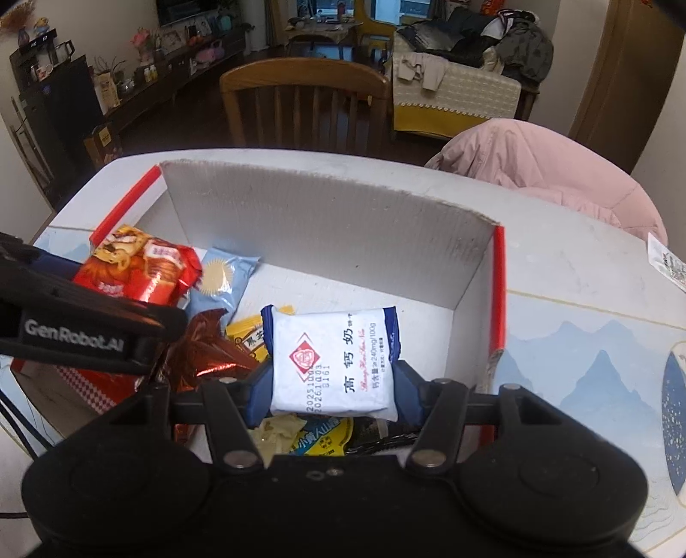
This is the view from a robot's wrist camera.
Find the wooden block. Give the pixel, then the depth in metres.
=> Not in view.
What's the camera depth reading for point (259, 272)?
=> 0.30 meters.
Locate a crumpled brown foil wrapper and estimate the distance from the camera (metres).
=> (206, 344), 0.21 meters
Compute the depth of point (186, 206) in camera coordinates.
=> 0.27 meters.
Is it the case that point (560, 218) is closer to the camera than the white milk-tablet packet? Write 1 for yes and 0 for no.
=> 0
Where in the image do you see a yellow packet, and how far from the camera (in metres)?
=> (251, 339), 0.23 meters
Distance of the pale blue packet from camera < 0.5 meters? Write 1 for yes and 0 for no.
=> 1
